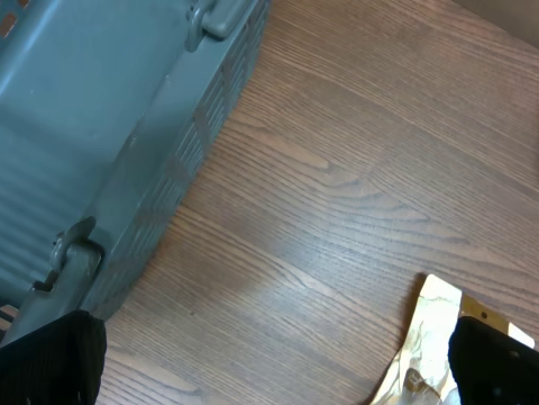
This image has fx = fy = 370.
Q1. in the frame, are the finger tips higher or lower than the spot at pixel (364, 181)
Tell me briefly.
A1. In the frame, the finger tips appear lower than the spot at pixel (364, 181).

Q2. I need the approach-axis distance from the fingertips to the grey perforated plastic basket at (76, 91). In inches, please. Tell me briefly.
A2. 13.5in forward.

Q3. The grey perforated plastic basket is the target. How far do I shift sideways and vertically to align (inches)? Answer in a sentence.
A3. I'd say 8.6in to the left and 0.3in up.

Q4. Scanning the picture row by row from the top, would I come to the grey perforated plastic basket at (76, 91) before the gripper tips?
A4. Yes.

